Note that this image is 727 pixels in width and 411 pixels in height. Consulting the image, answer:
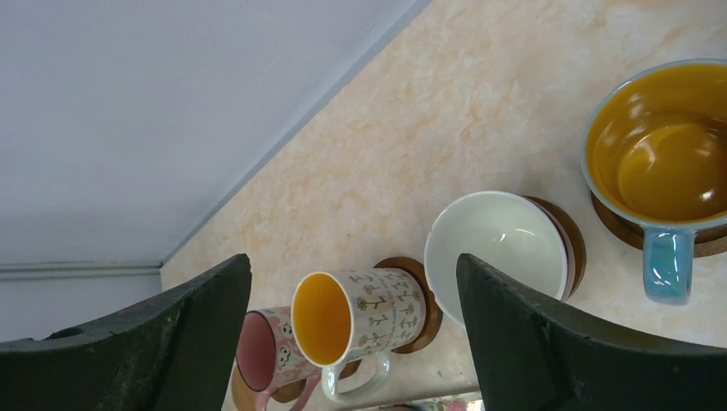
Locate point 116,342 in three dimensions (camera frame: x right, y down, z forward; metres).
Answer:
(-0.044, 0.024, 0.066)

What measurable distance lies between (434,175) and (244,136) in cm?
36.2

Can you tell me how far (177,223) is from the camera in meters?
0.820

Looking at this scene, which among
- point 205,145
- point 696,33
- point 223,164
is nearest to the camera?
point 696,33

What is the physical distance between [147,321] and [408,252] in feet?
1.229

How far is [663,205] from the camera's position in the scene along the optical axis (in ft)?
0.902

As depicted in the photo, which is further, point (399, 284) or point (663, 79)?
point (399, 284)

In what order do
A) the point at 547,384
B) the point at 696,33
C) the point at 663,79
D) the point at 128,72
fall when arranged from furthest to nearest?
the point at 128,72 → the point at 696,33 → the point at 663,79 → the point at 547,384

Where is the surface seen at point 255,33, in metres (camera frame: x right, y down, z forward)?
(-0.138, -0.221, 0.467)

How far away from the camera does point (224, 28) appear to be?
0.449 metres

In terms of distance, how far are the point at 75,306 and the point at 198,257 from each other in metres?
0.317

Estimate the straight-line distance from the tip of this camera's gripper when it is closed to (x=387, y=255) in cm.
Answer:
31.5

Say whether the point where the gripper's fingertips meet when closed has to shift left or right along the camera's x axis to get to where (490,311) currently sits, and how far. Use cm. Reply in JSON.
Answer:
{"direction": "right", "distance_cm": 4.2}

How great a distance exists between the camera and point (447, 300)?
306 millimetres

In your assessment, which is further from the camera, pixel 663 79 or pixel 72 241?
pixel 72 241

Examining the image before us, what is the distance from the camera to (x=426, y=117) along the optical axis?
0.441 meters

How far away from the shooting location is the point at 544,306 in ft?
0.296

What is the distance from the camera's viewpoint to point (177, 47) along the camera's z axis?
45.4cm

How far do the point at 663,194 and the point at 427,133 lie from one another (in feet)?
0.769

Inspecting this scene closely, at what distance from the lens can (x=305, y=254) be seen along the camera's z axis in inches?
22.30

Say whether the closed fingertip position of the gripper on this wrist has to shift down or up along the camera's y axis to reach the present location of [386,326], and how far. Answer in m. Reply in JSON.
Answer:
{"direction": "down", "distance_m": 0.091}

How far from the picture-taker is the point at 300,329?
365 mm

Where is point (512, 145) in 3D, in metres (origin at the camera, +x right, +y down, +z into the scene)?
(0.148, -0.063, 0.368)

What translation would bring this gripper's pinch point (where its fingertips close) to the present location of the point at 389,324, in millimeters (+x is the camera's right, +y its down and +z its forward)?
(29, 90, 202)

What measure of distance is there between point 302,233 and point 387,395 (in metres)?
0.260

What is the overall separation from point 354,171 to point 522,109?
9.08 inches
